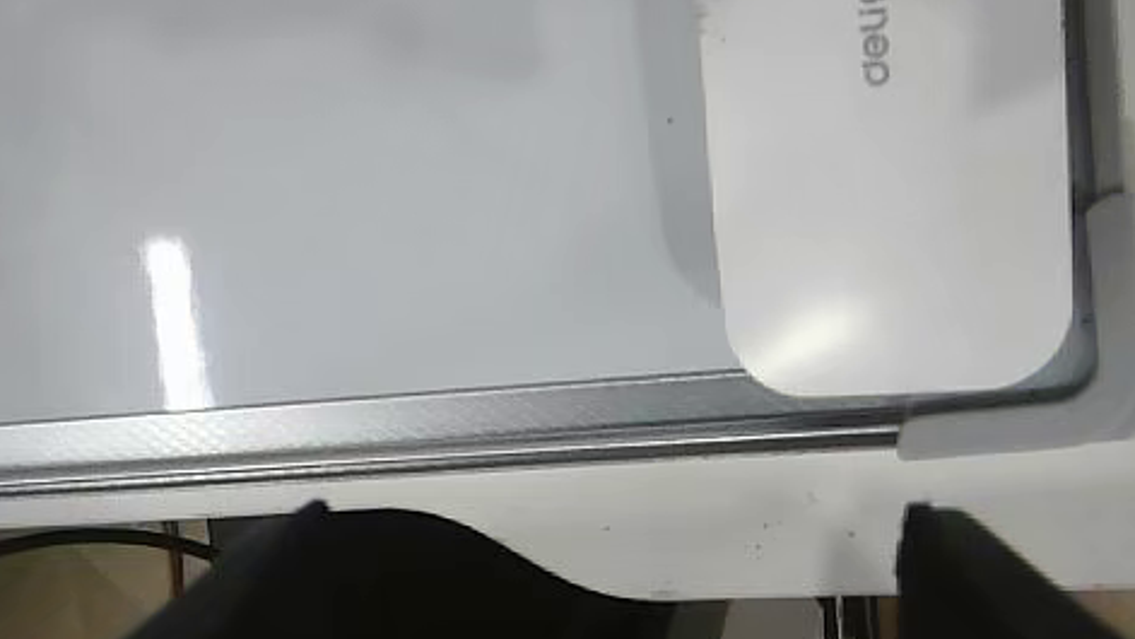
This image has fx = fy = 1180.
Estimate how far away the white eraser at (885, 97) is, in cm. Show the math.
Physical size ≈ 6.1 cm
Opposite edges: (705, 105), (1069, 90)
Size in the image = √((1069 − 705)² + (105 − 90)²) = 364 px
Depth = focal length × physical size ÷ size in the image = 1180 × 6.1 ÷ 364 = 19.8 cm
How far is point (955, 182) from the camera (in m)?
0.203
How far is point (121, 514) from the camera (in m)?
0.283
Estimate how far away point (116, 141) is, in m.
0.270
